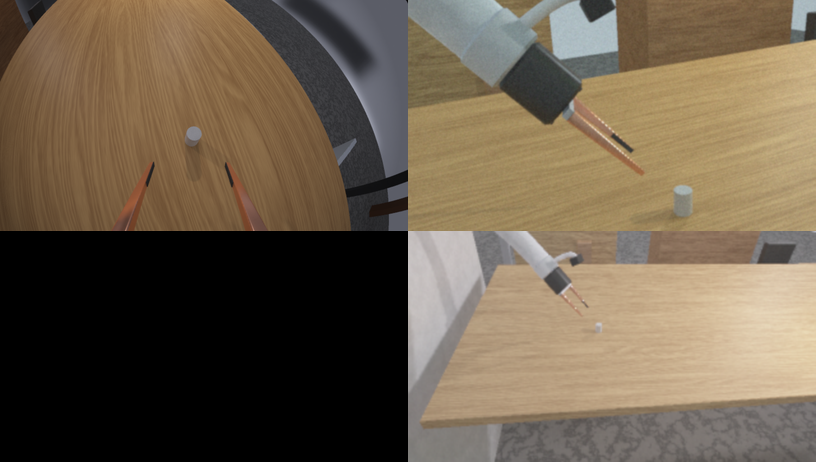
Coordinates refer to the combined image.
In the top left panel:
Q1. Work out how far the cap at pixel (193,136) is from the camera's viewpoint. (in cm) Roughly is fine. Format: JSON
A1. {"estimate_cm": 19}

Q2. distance from the cap at pixel (193,136) to the point at (174,58) (cm)? Roughly is fine. Format: JSON
A2. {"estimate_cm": 18}

Q3. Is the point at (196,59) more than 40cm from where the picture was taken? Format: JSON
A3. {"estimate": false}

Q4. Please tell me the depth of the point at (174,58) as seen from the camera. (in cm) Roughly is fine. Format: JSON
A4. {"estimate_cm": 29}

Q5. The point at (150,152) — depth (cm)? Roughly is fine. Format: JSON
A5. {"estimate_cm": 20}

Q6. From the camera, how far is the point at (92,84) (cm)? Roughly is fine. Format: JSON
A6. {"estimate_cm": 22}

Q7. Work out which of the point at (84,114) and the point at (160,55) is closer to the camera. Format: JSON
A7. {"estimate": "point at (84,114)"}

Q8. Give the depth of the point at (29,89) relative to the camera. (in cm) Roughly is fine. Format: JSON
A8. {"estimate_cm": 18}

